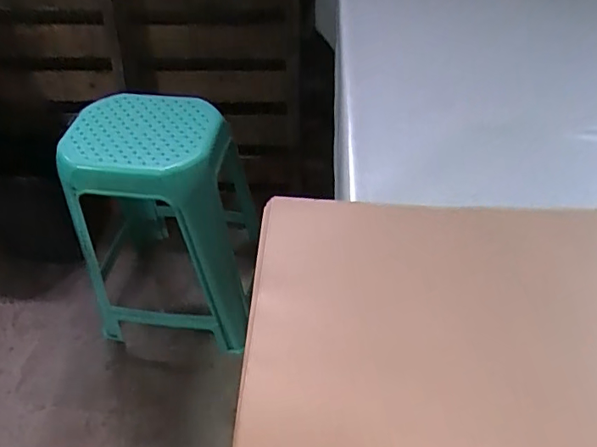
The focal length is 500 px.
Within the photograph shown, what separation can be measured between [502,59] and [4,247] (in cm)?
131.2

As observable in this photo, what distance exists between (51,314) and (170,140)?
27.24 inches

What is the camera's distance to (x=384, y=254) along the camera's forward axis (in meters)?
0.482

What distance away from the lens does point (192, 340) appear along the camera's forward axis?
4.136 feet

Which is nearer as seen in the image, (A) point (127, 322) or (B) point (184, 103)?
(B) point (184, 103)

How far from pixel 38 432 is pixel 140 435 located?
24.2cm

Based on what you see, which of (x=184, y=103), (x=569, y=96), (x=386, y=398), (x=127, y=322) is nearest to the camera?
(x=386, y=398)

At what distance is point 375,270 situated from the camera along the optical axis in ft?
1.555

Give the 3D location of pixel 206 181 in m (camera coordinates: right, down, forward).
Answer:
(-0.166, -0.076, 0.901)

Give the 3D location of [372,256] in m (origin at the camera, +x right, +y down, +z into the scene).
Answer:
(0.072, 0.032, 0.483)

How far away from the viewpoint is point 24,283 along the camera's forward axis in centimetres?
139.0

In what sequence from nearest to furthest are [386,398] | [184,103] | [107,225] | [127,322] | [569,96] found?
[386,398], [569,96], [184,103], [127,322], [107,225]

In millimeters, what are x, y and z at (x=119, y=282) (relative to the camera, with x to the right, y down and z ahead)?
(-529, 175, 1480)

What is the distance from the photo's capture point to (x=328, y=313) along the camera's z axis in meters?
0.456

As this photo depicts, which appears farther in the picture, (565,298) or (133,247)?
(133,247)

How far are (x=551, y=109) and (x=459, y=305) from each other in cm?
35.3

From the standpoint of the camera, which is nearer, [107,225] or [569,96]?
[569,96]

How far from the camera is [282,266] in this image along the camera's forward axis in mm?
497

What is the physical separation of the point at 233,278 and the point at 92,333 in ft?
1.516

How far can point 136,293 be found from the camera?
4.854 ft

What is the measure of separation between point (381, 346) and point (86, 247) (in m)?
0.857

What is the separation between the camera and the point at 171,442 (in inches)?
44.97

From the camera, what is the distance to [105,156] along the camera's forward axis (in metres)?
0.963
